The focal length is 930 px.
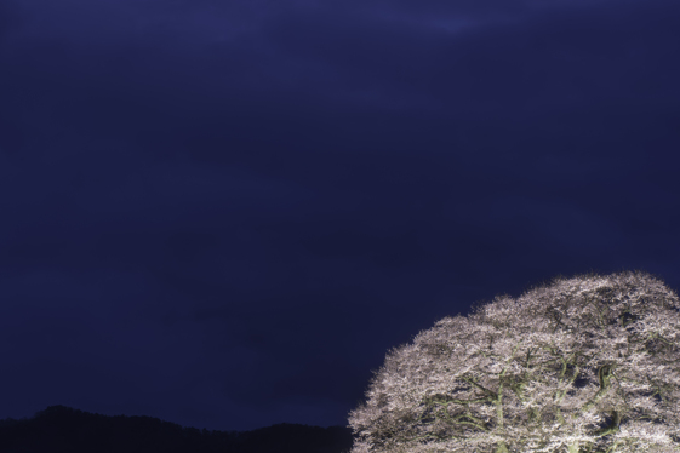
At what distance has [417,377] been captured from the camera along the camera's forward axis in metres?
35.0

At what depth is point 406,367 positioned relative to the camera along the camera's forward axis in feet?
117

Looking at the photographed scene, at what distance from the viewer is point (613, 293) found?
35.0m

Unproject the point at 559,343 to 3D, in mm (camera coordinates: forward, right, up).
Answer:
(33587, 7754, -4176)

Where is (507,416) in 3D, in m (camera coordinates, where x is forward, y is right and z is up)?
(35.09, 6.21, -7.10)

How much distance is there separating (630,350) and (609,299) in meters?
2.01

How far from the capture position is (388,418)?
118ft

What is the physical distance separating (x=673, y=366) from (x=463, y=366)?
7.30 m

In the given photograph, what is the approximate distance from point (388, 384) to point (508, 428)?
189 inches

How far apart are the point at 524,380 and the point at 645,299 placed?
5.27 metres

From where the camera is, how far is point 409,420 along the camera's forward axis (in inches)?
1411

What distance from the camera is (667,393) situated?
33.9 meters

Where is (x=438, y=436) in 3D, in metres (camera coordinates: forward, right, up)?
(36.04, 3.76, -8.13)

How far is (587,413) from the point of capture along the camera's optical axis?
32922 millimetres

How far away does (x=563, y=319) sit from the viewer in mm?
34821

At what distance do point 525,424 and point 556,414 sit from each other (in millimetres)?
1160

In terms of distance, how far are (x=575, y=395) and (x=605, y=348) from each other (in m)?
2.14

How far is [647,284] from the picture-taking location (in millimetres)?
35044
